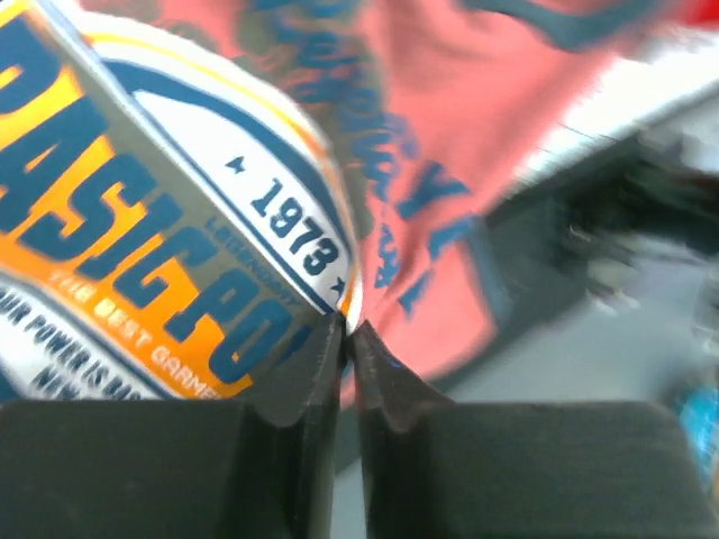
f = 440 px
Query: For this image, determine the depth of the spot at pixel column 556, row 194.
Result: 33.0 cm
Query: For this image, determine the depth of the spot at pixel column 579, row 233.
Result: 35.7 cm
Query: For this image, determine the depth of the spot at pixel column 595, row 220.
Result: 36.5 cm
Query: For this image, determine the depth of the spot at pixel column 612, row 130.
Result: 34.7 cm
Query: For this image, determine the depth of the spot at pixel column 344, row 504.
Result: 29.3 cm
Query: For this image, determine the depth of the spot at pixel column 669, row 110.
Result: 38.7 cm
